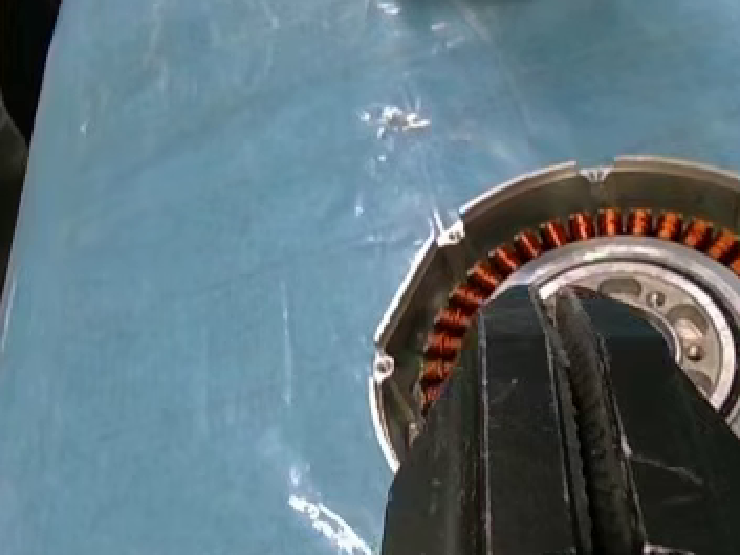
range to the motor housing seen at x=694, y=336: 14.9 cm
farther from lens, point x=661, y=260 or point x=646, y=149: Point x=646, y=149
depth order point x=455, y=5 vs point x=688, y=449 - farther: Point x=455, y=5
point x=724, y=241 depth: 15.8 cm
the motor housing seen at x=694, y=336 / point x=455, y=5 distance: 16.0 cm
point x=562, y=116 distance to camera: 22.6 cm
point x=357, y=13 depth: 27.9 cm
